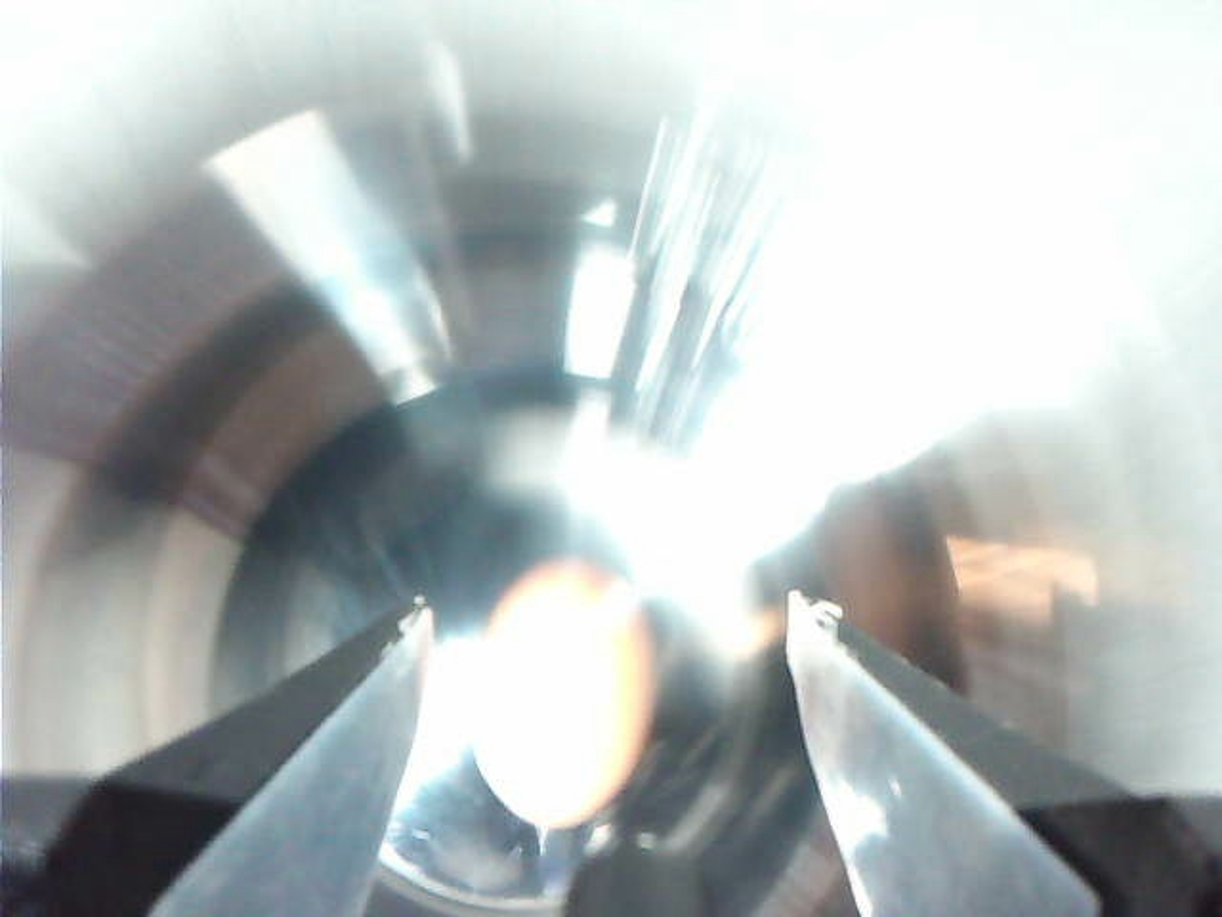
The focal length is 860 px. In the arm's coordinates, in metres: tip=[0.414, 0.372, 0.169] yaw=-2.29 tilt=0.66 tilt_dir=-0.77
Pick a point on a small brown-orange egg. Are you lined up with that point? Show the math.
Small brown-orange egg: at (566, 682)
Going straight down, the gripper lands at: (604, 661)
Error right in the picture ≈ -0.012 m
Error up in the picture ≈ -0.006 m
Picture right, in the arm's axes = (cos(yaw), sin(yaw)) = (cos(-2.29), sin(-2.29)) = (-0.659, -0.752)
Picture up, in the arm's axes = (-sin(yaw), cos(yaw)) = (0.752, -0.659)
Move = error right × picture right + error up × picture up = -0.012 × (-0.659, -0.752) + (-0.006) × (0.752, -0.659) = (0.003, 0.013) m
Goal = tip + move = (0.414, 0.372) + (0.003, 0.013) = (0.417, 0.385) m
Distance to move = √(0.003² + 0.013²) = 0.013 m
Lined up (within 0.02 m)? 0.013 < 0.02, so yes
